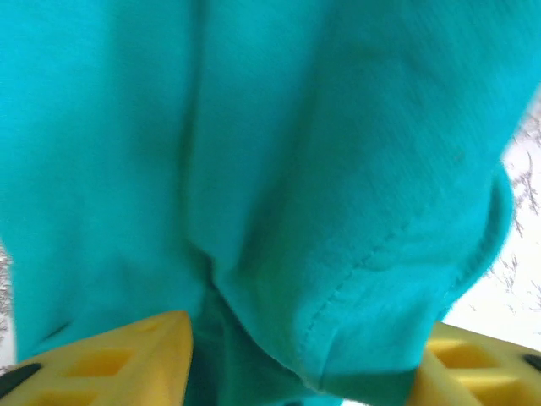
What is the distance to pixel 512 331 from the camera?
0.690 feet

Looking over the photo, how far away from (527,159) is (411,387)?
0.962 ft

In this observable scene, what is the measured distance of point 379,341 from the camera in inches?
2.40

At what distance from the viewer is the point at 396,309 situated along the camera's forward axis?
6.1 cm

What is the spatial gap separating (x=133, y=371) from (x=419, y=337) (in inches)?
2.15

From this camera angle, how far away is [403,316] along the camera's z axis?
0.200 ft

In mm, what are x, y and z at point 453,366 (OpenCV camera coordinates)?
(41, 37, 73)

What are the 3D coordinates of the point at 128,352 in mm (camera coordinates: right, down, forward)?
(-31, 32, 71)

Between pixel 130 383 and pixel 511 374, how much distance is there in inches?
2.73

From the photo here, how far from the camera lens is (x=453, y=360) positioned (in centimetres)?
7.3

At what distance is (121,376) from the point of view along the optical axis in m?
0.06

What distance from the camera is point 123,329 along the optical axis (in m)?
0.08

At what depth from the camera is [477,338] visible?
7.1 cm

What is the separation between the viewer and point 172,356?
0.262ft

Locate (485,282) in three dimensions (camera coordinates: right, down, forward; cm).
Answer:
(14.6, 5.5, 22.5)

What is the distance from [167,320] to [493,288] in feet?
0.75
